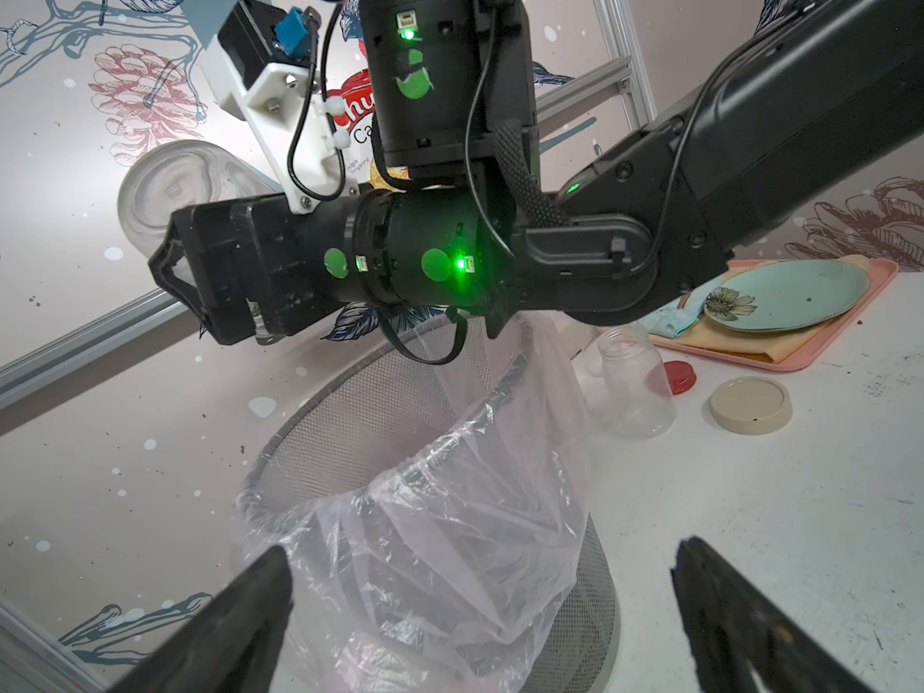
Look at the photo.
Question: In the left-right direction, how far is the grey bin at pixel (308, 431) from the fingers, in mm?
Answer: My estimate is 151 millimetres to the left.

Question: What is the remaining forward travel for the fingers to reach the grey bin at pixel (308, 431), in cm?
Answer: Estimated 21.5 centimetres.

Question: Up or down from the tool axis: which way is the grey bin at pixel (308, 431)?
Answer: Move down.

